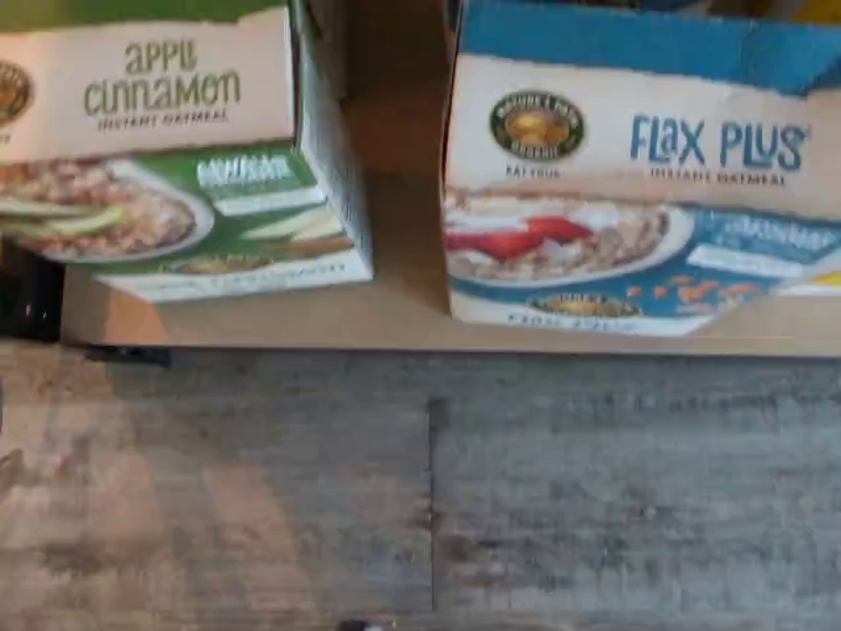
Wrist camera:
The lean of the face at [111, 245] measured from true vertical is 3°.
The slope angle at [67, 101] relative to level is 5°.
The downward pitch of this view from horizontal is 83°.
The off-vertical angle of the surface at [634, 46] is 88°.
